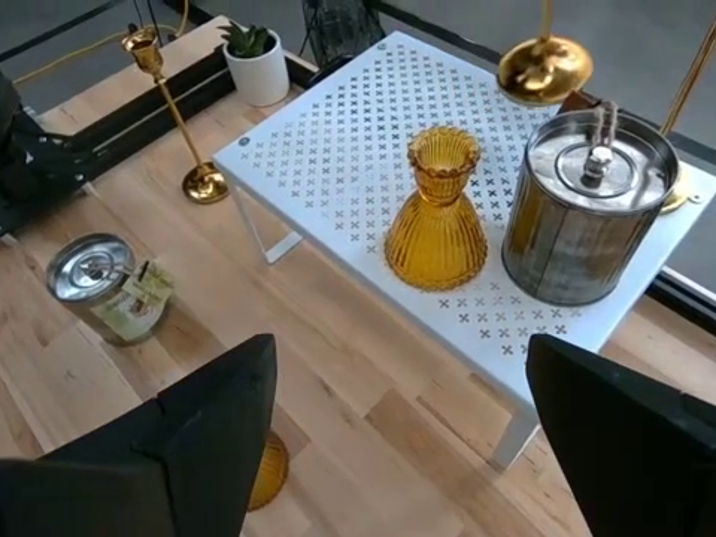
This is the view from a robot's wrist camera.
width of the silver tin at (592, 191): 0.072 m
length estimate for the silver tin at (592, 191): 0.114 m
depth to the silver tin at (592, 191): 0.245 m
